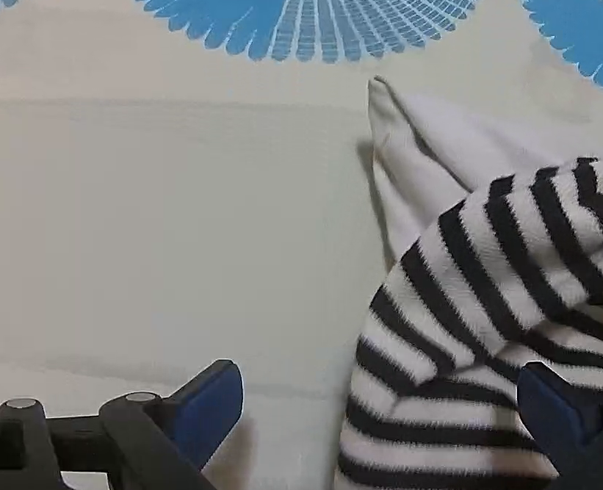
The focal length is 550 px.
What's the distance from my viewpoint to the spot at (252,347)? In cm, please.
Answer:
23.4 cm.
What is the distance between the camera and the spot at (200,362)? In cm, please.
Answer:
23.0 cm.
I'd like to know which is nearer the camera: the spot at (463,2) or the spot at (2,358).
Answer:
The spot at (2,358).
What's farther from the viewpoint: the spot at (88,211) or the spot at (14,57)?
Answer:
The spot at (14,57).
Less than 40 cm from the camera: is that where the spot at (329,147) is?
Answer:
Yes.
